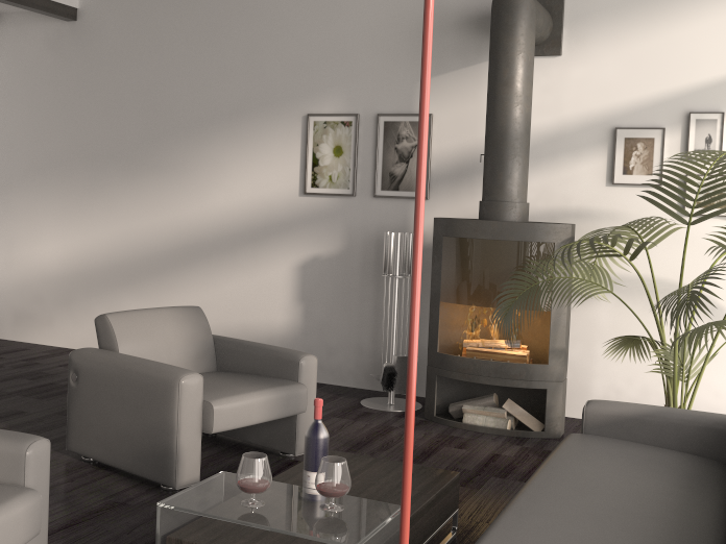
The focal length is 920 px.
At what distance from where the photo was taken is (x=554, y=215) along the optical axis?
19.6 feet

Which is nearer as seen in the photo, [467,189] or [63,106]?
[467,189]

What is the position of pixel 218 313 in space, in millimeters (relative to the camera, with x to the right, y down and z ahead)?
(-1093, 312, 6955)

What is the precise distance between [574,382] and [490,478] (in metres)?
1.61

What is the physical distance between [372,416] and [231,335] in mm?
1639

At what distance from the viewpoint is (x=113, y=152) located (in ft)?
23.8

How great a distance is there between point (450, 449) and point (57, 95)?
4498 mm

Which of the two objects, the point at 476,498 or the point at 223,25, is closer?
the point at 476,498

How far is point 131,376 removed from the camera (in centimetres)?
417

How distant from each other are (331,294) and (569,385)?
5.69ft

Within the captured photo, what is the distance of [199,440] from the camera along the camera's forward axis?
4104 millimetres

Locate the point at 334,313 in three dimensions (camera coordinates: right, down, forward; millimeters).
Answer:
(-206, 292, 6592)

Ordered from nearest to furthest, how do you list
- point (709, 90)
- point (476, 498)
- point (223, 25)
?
point (476, 498) → point (709, 90) → point (223, 25)

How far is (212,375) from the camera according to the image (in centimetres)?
468

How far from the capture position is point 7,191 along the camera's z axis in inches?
302

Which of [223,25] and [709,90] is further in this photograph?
[223,25]

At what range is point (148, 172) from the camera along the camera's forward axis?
7.13 metres

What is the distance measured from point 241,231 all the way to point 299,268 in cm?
55

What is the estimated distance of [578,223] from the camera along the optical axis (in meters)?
5.92

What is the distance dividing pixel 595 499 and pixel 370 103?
156 inches

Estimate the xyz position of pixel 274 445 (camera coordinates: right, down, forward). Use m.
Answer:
(-0.45, 0.89, 4.74)

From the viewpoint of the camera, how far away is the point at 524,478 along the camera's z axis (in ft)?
15.1

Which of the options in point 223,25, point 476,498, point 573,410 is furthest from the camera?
point 223,25
